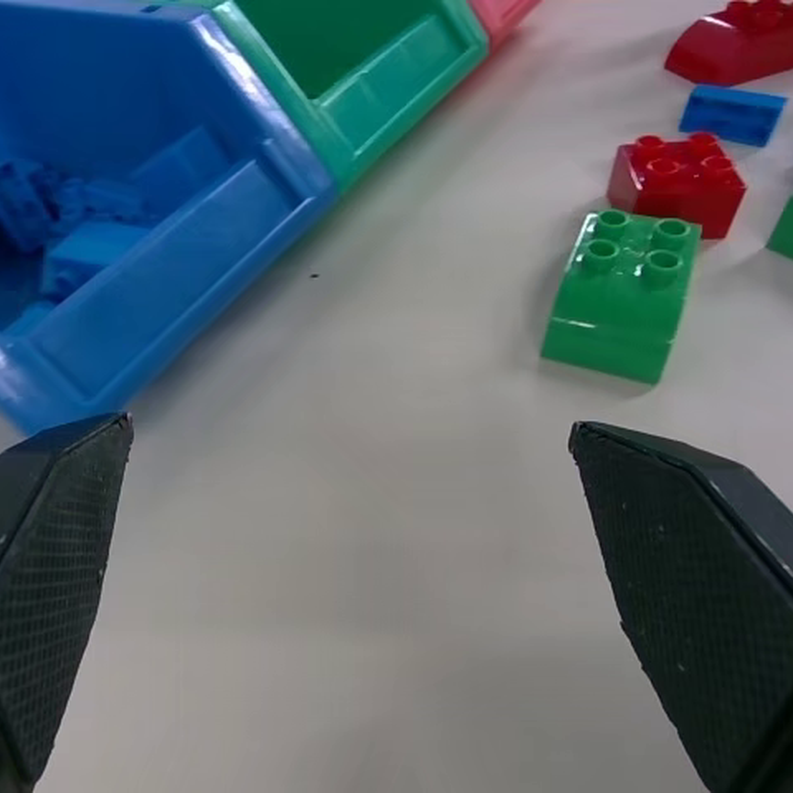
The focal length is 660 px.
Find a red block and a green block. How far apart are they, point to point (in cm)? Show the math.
Red block: at (683, 180), depth ~ 21.3 cm
Green block: at (625, 288), depth ~ 18.0 cm
Gap in the image plane ~ 5.5 cm
Depth gap = 21.3 - 18.0 = 3.3 cm
Distance = sqrt(gap in the image plane**2 + depth gap**2) = sqrt(5.5**2 + 3.3**2) = 6.4 cm
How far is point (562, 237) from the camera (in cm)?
22.7
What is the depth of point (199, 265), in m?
0.181
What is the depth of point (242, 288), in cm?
18.8
